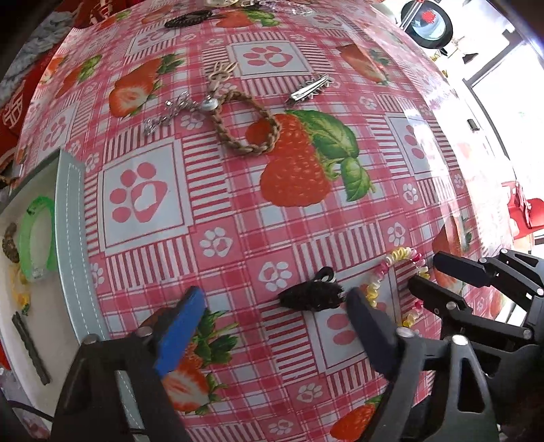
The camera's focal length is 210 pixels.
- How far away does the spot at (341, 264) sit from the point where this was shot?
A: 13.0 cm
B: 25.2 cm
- A
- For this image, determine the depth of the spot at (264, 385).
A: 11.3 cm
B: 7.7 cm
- A
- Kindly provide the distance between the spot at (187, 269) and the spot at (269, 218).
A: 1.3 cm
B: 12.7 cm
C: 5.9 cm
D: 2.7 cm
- C
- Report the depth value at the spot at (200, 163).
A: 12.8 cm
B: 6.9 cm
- A
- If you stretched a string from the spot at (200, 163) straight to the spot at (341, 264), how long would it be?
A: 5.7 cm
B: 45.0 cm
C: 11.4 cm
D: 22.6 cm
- C
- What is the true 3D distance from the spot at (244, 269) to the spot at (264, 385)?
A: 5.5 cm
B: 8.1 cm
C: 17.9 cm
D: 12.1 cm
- B
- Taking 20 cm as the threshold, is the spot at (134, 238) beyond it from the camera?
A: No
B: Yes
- A
